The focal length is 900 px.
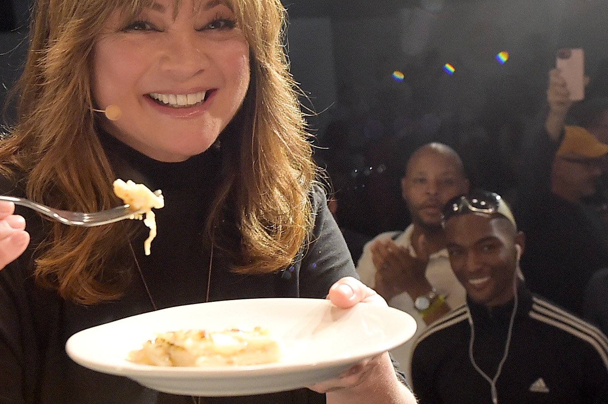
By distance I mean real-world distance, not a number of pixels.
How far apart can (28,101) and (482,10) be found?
1752 mm

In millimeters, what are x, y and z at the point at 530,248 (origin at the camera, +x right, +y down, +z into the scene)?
(639, 136, 2588)

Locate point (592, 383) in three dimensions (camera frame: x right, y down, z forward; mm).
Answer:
(780, 494, 2456)

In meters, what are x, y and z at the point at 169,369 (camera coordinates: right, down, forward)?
(-0.11, 0.14, 0.75)

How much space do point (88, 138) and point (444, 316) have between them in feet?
5.66

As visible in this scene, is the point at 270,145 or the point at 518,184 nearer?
the point at 270,145

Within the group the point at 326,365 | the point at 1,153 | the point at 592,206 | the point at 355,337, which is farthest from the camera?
the point at 592,206

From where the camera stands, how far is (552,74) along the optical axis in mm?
2575

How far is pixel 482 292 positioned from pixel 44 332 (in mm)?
1758

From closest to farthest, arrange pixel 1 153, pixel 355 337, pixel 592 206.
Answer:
1. pixel 355 337
2. pixel 1 153
3. pixel 592 206

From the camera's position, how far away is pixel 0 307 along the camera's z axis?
0.99 m

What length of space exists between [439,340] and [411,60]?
839 millimetres

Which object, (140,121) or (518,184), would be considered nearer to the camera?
(140,121)

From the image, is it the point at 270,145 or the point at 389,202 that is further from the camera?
the point at 389,202

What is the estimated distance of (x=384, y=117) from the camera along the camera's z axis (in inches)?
110

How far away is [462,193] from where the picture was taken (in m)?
2.66

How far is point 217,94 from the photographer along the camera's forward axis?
3.69ft

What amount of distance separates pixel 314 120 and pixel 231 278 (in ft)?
5.69

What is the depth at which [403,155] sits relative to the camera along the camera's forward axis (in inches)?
108

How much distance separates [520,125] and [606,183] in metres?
0.29

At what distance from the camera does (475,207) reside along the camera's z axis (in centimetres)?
264

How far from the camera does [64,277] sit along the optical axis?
103 centimetres

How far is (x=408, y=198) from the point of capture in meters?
2.74
